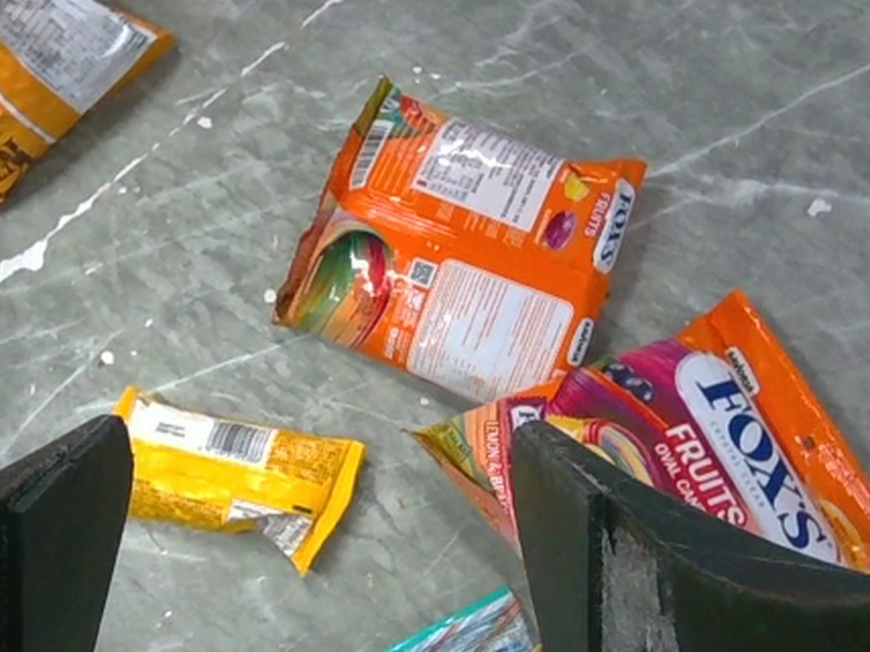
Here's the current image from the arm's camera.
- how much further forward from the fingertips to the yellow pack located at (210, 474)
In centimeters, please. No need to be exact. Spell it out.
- eleven centimetres
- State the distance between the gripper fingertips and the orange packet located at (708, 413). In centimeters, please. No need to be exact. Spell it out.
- twenty-four centimetres
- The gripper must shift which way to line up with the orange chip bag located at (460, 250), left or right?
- right
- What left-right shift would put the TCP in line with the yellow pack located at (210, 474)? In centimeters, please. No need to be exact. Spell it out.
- left: six centimetres
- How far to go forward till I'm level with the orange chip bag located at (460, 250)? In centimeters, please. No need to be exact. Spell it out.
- eighteen centimetres
